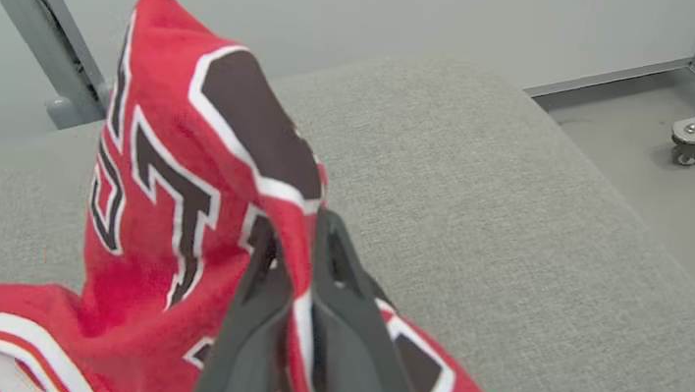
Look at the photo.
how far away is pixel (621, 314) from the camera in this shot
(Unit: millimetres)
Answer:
254
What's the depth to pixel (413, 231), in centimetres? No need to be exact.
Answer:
28
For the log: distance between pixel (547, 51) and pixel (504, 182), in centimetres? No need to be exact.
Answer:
56
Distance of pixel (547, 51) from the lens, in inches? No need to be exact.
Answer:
31
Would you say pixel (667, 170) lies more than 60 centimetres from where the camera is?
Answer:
yes
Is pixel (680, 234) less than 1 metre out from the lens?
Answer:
yes
